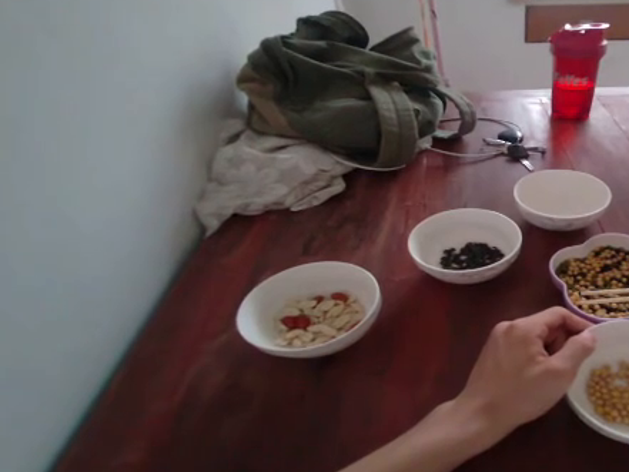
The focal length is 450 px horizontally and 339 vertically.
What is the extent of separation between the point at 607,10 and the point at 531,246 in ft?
5.88

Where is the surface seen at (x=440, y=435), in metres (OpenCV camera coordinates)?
(0.081, 0.178, 0.309)

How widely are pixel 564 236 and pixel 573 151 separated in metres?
0.26

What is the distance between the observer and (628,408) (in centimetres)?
31.2

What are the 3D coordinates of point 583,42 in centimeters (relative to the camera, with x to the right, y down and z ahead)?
(39.7, -41.1, 60.0)

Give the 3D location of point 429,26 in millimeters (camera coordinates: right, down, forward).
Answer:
(360, -968, 1501)

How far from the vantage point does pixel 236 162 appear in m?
0.67

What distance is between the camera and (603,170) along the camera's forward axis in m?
0.57

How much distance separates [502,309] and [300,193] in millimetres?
342

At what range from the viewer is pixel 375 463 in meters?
0.32

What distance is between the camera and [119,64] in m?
0.59

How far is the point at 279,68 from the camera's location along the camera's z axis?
26.74 inches

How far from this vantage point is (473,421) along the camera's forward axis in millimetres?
313

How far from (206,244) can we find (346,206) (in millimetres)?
172

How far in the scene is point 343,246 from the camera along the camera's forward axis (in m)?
0.58

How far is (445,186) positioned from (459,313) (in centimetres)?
26.7

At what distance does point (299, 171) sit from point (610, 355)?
1.556ft

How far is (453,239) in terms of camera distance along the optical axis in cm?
52.0
